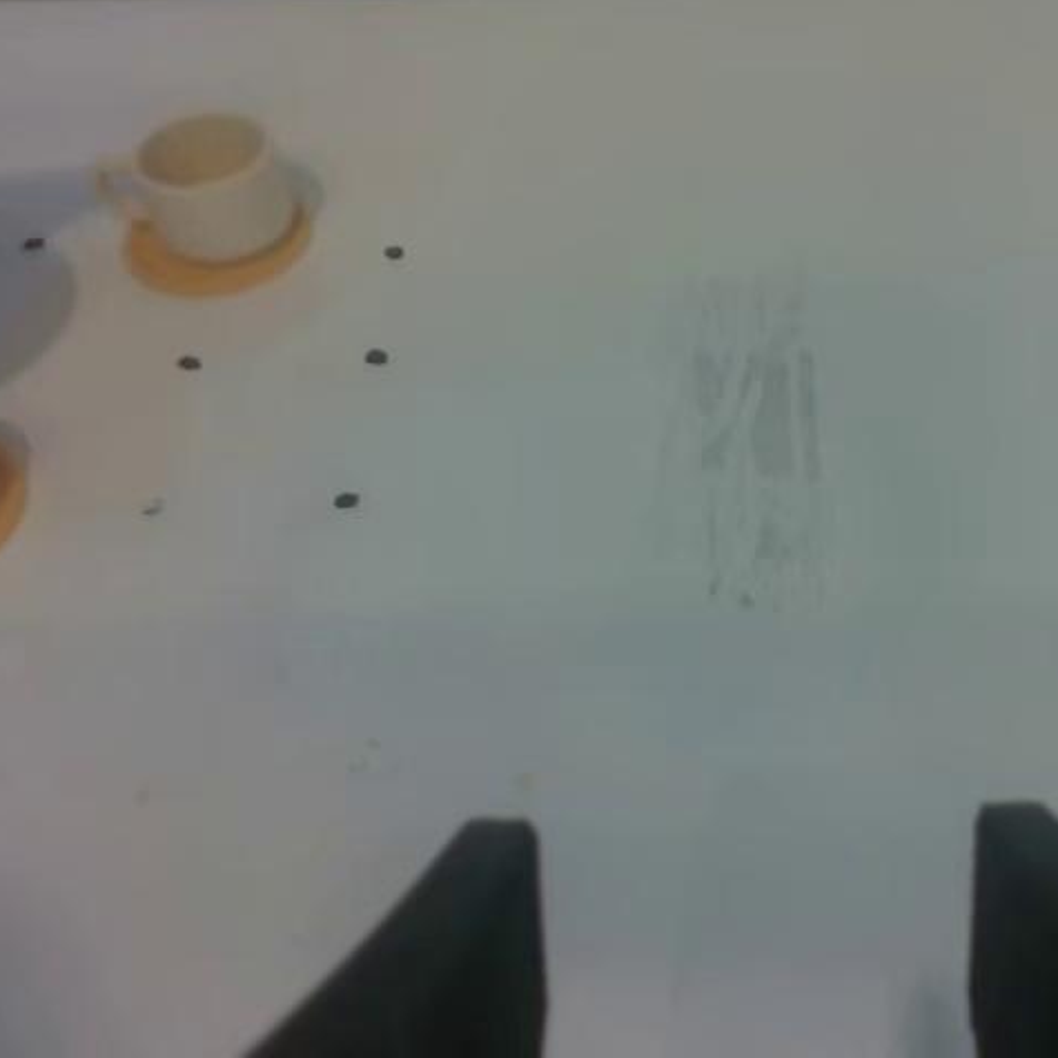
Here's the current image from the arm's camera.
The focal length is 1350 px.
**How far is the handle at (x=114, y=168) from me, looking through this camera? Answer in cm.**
Around 53.0 cm.

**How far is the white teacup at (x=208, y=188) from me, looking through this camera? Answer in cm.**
Around 50.6 cm.

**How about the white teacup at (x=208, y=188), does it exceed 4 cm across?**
yes

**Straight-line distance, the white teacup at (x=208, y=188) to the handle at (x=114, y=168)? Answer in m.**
Best guess: 0.053 m.

